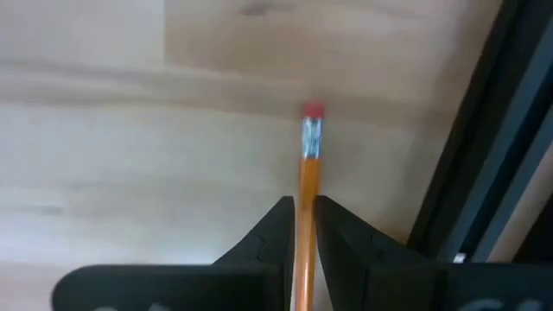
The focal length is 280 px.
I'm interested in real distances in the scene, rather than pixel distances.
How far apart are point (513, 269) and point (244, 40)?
9.2 cm

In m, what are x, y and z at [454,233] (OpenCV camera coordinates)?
(0.066, 0.029, 0.105)

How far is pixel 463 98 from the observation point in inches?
4.20

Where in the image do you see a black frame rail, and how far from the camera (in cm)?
(484, 164), 9.4 cm

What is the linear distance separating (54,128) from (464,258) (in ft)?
0.549

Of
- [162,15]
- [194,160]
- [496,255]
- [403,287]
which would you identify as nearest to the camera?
[403,287]

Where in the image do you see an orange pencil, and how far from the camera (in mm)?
(308, 168), 107 mm

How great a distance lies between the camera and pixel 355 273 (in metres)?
0.066

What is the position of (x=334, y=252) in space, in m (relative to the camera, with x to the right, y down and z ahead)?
(0.016, 0.028, 0.081)

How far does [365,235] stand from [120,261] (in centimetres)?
11.7

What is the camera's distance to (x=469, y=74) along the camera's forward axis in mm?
104

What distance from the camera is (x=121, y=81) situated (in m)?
0.100

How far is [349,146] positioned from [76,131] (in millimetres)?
107

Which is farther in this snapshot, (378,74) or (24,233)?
(24,233)

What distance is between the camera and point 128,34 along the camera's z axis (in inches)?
3.71

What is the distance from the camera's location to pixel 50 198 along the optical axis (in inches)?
4.62

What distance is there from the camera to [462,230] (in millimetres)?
104

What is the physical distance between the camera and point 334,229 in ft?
0.262

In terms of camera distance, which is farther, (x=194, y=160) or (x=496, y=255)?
(x=496, y=255)
